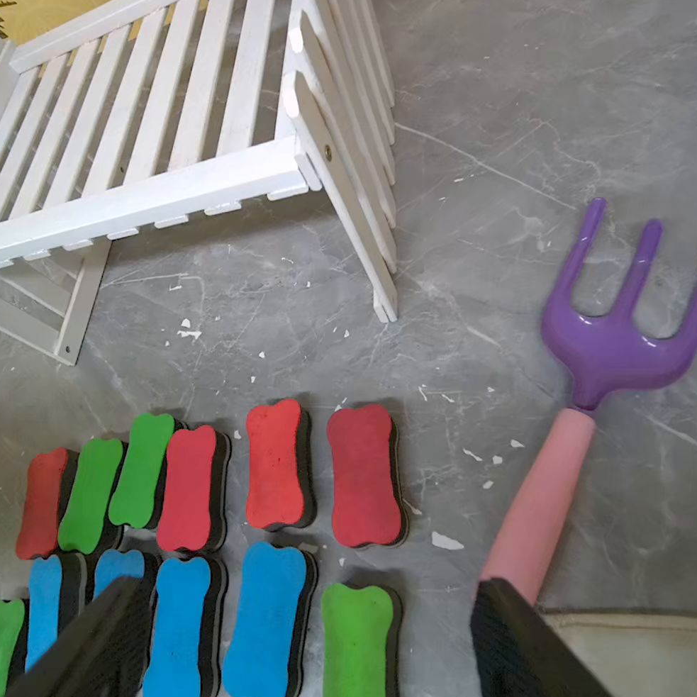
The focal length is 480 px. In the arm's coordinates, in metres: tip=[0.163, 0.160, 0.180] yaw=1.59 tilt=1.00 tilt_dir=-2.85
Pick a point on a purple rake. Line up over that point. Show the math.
Purple rake: pixel (609, 355)
Spot straight below the gripper: (438, 604)
Offset right in the image ≈ 0.101 m
Offset up in the image ≈ 0.106 m
Image right, in the arm's axes = (cos(yaw), sin(yaw)) = (cos(1.59), sin(1.59)) = (-0.019, 1.000)
Image up, in the arm's axes = (-sin(yaw), cos(yaw)) = (-1.000, -0.019)
Move = offset right · image right + offset up · image up = 0.101 · (-0.019, 1.000) + 0.106 · (-1.000, -0.019) = (-0.108, 0.099) m
New position = tip + move = (0.163, 0.160) + (-0.108, 0.099) = (0.055, 0.259) m
Length of the move = √((-0.108)² + 0.099²) = 0.147 m
Already lined up (within 0.02 m)? 0.147 ≥ 0.02, so no
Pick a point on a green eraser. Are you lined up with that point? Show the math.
Green eraser: pixel (151, 432)
Spot straight below the gripper: (438, 604)
Offset right in the image ≈ -0.176 m
Offset up in the image ≈ 0.094 m
Image right, in the arm's axes = (cos(yaw), sin(yaw)) = (cos(1.59), sin(1.59)) = (-0.019, 1.000)
Image up, in the arm's axes = (-sin(yaw), cos(yaw)) = (-1.000, -0.019)
Move = offset right · image right + offset up · image up = -0.176 · (-0.019, 1.000) + 0.094 · (-1.000, -0.019) = (-0.091, -0.178) m
New position = tip + move = (0.163, 0.160) + (-0.091, -0.178) = (0.072, -0.018) m
Length of the move = √((-0.091)² + (-0.178)²) = 0.200 m
Lined up (within 0.02 m)? 0.200 ≥ 0.02, so no
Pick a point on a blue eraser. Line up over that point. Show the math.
Blue eraser: pixel (279, 571)
Spot straight below the gripper: (438, 604)
Offset right in the image ≈ -0.080 m
Offset up in the image ≈ 0.014 m
Image right, in the arm's axes = (cos(yaw), sin(yaw)) = (cos(1.59), sin(1.59)) = (-0.019, 1.000)
Image up, in the arm's axes = (-sin(yaw), cos(yaw)) = (-1.000, -0.019)
Move = offset right · image right + offset up · image up = -0.080 · (-0.019, 1.000) + 0.014 · (-1.000, -0.019) = (-0.012, -0.080) m
New position = tip + move = (0.163, 0.160) + (-0.012, -0.080) = (0.151, 0.080) m
Length of the move = √((-0.012)² + (-0.080)²) = 0.081 m
Already lined up (within 0.02 m)? 0.081 ≥ 0.02, so no
